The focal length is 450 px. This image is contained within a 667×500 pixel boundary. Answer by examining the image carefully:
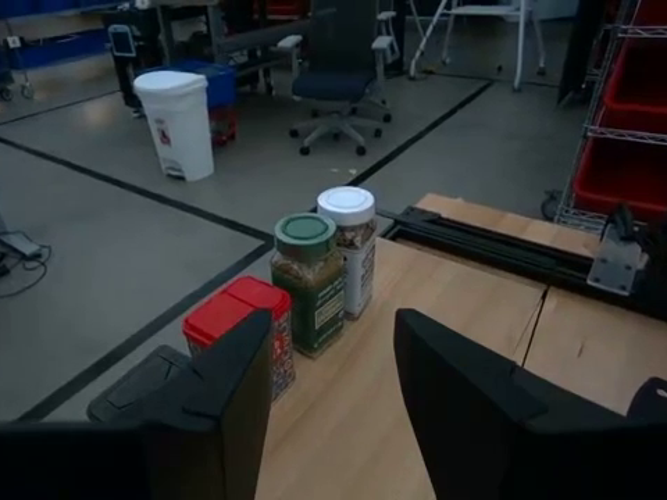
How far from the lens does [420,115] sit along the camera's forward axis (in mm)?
3843

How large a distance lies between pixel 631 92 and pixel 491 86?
2.985 metres

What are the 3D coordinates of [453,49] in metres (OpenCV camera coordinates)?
(1.359, -2.287, 5.255)

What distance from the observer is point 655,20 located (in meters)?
1.588

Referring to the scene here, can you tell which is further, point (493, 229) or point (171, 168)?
point (171, 168)

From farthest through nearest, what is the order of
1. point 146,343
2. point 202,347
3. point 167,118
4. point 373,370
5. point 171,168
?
point 171,168, point 167,118, point 146,343, point 373,370, point 202,347

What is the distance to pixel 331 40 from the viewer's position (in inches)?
123.57

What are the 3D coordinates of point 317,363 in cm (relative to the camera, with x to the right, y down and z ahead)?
(-1.3, 8.9, 35.3)

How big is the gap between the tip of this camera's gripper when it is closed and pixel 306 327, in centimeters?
23.1

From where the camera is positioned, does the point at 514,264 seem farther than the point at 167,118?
No

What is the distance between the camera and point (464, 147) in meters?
3.232

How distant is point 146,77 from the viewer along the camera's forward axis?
8.949ft

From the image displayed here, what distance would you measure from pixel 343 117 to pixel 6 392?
2790mm

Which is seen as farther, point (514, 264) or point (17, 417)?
point (17, 417)

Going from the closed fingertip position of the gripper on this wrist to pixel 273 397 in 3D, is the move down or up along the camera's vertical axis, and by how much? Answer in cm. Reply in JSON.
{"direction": "down", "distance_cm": 8.6}

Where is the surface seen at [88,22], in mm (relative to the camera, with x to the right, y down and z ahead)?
(-3063, -2844, 5359)

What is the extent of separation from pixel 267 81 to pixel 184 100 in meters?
2.060

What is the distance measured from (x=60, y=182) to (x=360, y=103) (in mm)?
2405

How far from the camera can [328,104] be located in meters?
3.971

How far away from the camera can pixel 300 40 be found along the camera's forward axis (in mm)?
3234

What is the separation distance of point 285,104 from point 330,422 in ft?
13.681

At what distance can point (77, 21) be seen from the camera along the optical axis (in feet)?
17.224

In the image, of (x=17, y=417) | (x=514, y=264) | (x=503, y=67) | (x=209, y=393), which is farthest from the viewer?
(x=503, y=67)

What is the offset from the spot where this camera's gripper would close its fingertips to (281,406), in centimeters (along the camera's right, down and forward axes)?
(-3.8, 9.2, 20.9)

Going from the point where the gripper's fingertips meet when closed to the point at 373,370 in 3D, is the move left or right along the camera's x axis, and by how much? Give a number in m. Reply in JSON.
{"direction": "right", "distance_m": 0.029}

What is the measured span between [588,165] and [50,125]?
4.229m

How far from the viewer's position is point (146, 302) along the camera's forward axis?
1.855 meters
